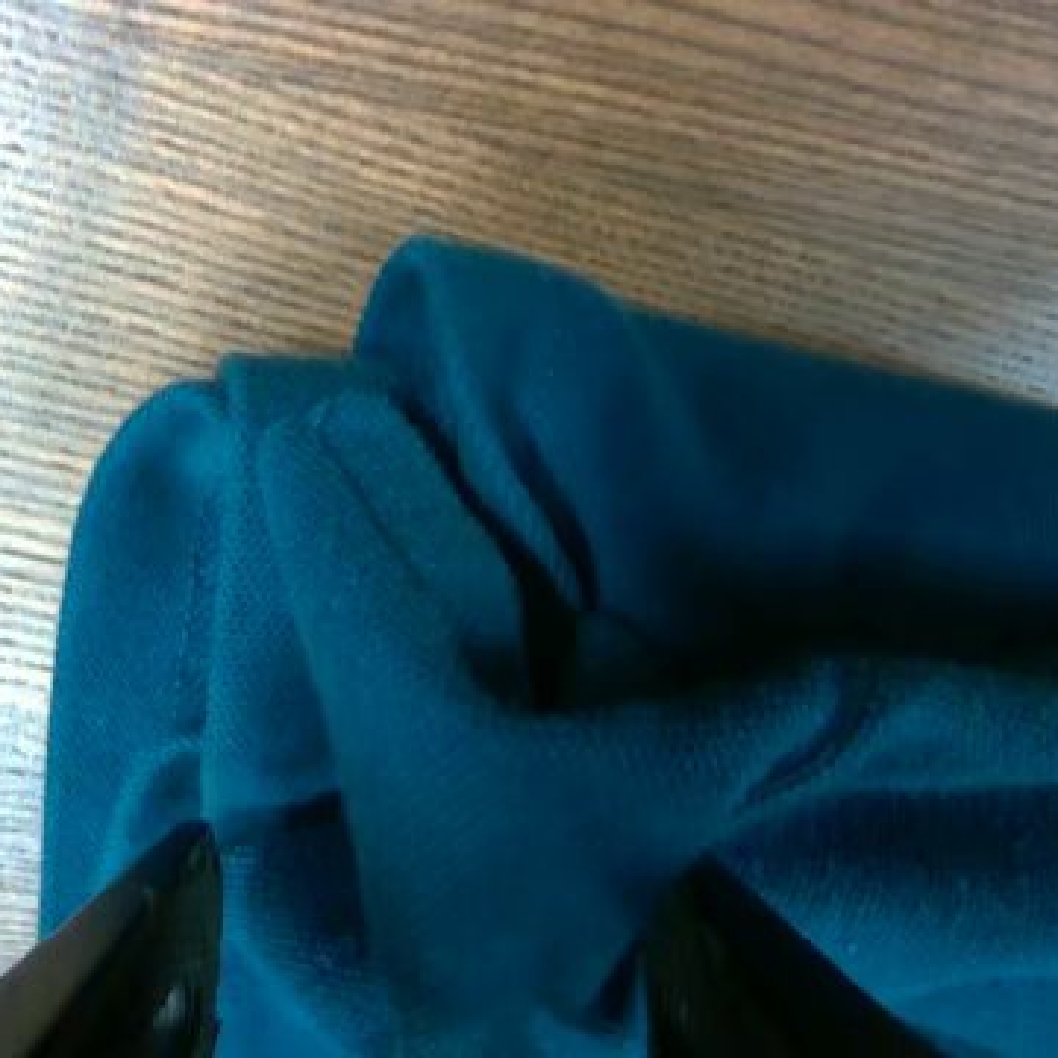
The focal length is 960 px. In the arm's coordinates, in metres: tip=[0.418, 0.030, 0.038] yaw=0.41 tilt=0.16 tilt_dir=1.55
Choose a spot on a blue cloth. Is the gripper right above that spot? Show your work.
Blue cloth: pixel (583, 592)
Going straight down, the gripper lands at: (423, 844)
Gap right in the picture ≈ 0.021 m
Gap up in the picture ≈ 0.017 m
Picture right, in the arm's axes = (cos(yaw), sin(yaw)) = (cos(0.41), sin(0.41)) = (0.917, 0.399)
Picture up, in the arm's axes = (-sin(yaw), cos(yaw)) = (-0.399, 0.917)
Move = gap right · picture right + gap up · picture up = 0.021 · (0.917, 0.399) + 0.017 · (-0.399, 0.917) = (0.012, 0.024) m
New position = tip + move = (0.418, 0.030) + (0.012, 0.024) = (0.430, 0.054) m
Distance to move = √(0.012² + 0.024²) = 0.027 m
Lined up (within 0.02 m)? 0.027 ≥ 0.02, so no
